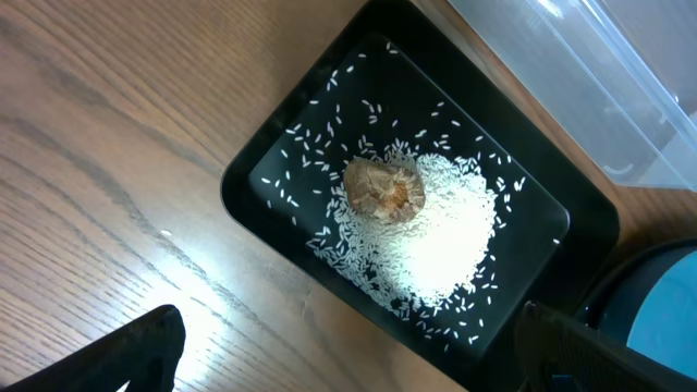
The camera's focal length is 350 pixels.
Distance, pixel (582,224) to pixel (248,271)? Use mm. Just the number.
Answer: 286
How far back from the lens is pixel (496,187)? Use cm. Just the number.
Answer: 30.1
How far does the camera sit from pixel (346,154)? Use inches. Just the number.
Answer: 10.6
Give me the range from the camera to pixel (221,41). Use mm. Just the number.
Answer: 252
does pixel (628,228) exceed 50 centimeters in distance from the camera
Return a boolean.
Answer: false
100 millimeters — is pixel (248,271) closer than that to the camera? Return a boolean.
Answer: false
